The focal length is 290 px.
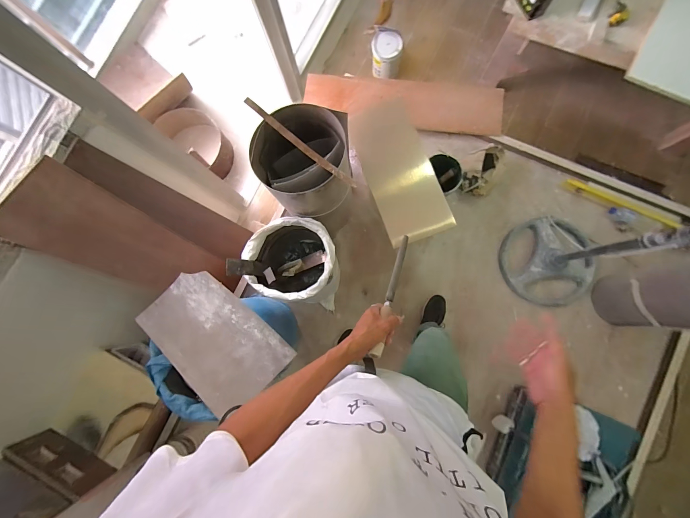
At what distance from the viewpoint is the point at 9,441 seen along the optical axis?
99.2 cm

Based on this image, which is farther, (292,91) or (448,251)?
(292,91)

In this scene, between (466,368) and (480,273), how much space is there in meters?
0.427

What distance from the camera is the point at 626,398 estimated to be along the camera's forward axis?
1.212 m

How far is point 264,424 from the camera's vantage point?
1.224ft

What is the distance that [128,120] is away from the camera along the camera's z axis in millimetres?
992

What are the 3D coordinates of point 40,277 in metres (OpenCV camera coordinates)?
(-0.917, 0.056, 0.878)

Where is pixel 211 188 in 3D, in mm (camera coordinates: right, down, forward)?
(-681, -358, 1483)

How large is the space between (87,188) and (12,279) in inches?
12.42

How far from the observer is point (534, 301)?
1.262m

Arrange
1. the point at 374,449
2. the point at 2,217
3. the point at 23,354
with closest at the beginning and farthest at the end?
1. the point at 374,449
2. the point at 2,217
3. the point at 23,354

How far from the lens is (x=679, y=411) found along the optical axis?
4.978ft

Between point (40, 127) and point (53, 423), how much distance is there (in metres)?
1.040

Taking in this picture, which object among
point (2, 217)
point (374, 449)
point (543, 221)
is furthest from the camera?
point (543, 221)

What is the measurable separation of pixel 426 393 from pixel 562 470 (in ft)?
0.635

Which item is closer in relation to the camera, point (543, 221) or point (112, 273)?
point (112, 273)

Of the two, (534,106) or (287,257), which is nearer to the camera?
(287,257)

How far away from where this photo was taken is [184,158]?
4.169 feet

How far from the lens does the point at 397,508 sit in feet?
0.636

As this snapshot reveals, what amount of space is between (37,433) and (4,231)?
2.583 feet

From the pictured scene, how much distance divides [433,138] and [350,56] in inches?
42.50

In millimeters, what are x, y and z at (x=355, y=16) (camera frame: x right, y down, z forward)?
(72, -1699, 2040)

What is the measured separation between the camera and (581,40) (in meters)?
1.350
